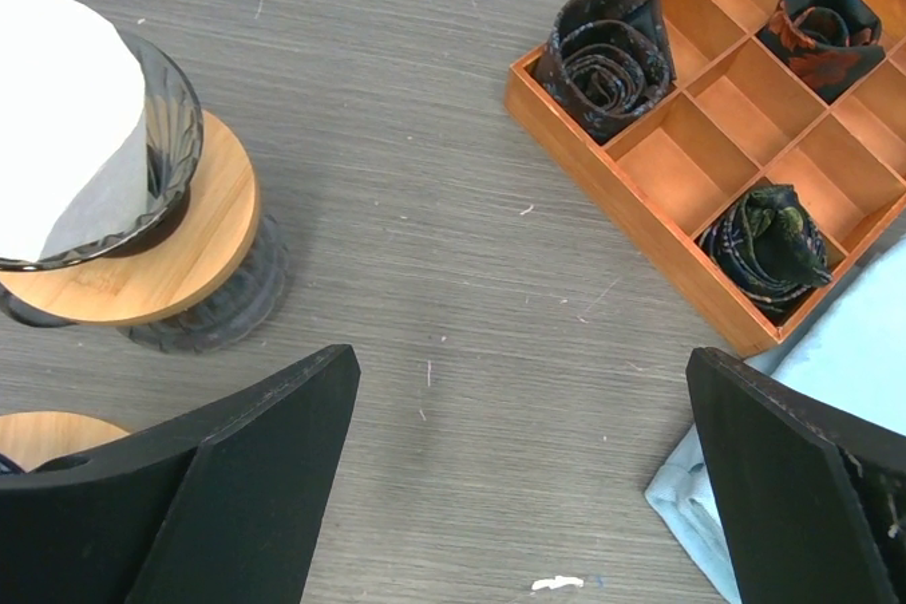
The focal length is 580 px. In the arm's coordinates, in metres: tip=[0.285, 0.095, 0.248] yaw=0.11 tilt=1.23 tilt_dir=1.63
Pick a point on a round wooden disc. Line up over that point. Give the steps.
Round wooden disc: at (133, 289)
Spot straight below the gripper: (473, 446)
Gap right in the image ~ -0.162 m
Gap up in the image ~ 0.057 m
Image right, in the arm's axes = (cos(yaw), sin(yaw)) = (cos(0.11), sin(0.11)) = (0.994, 0.110)
Image up, in the arm's axes = (-sin(yaw), cos(yaw)) = (-0.110, 0.994)
Move = gap right * image right + gap up * image up = -0.162 * (0.994, 0.110) + 0.057 * (-0.110, 0.994) = (-0.167, 0.039) m
Goal = tip + move = (0.285, 0.095) + (-0.167, 0.039) = (0.118, 0.134) m
Length of the move = sqrt((-0.167)**2 + 0.039**2) = 0.171 m
Lined up already (within 0.02 m)? 0.171 >= 0.02, so no
